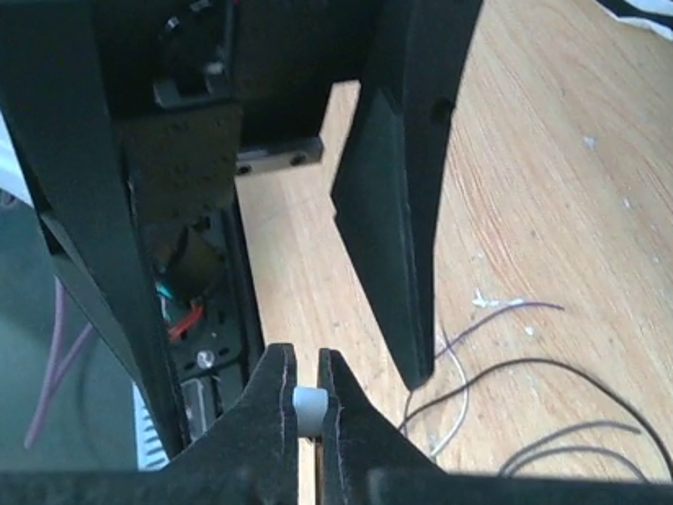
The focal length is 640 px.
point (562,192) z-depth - 51.7 cm
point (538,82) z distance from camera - 58.1 cm
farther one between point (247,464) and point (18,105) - Point (18,105)
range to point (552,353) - 45.6 cm
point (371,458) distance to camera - 8.1 cm
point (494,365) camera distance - 46.8 cm
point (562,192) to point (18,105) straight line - 45.6 cm
